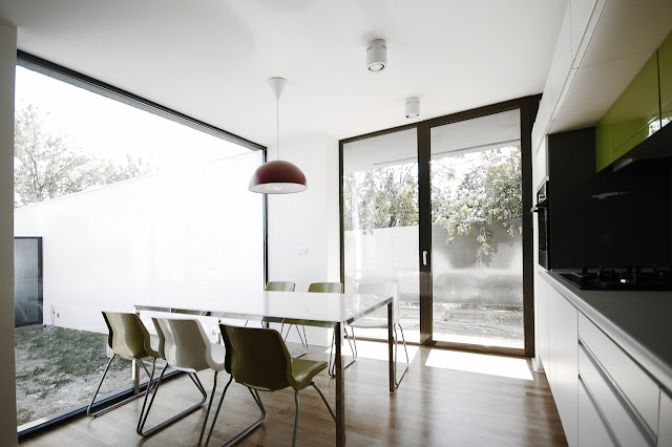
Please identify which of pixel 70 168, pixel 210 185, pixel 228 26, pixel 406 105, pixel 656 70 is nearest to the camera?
pixel 656 70

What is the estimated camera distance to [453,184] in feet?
14.1

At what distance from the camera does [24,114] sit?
2.56m

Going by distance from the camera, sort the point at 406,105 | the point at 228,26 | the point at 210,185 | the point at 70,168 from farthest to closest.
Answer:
the point at 210,185 > the point at 406,105 > the point at 70,168 > the point at 228,26

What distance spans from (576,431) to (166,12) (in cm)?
334

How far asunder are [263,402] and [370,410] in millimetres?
921

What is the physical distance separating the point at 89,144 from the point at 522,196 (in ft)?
14.4

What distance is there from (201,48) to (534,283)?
3901 millimetres

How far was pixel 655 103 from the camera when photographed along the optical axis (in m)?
1.70

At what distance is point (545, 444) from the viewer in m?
2.15

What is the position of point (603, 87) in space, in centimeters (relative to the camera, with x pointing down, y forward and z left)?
(-83, 207, -162)

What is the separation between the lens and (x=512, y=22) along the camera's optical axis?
244 cm

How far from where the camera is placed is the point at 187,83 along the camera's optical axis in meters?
3.25

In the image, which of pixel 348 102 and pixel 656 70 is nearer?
pixel 656 70

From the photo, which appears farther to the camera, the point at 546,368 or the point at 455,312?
the point at 455,312

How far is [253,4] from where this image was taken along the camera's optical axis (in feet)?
7.30

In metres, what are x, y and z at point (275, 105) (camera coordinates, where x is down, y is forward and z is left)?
(-1.33, 3.84, 0.68)

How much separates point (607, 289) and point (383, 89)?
103 inches

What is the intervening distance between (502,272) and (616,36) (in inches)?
112

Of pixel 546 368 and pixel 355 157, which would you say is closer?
pixel 546 368

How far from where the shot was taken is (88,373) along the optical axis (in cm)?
293

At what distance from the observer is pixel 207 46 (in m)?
2.66

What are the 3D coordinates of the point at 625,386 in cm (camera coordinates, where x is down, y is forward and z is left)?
(50, 104, -88)
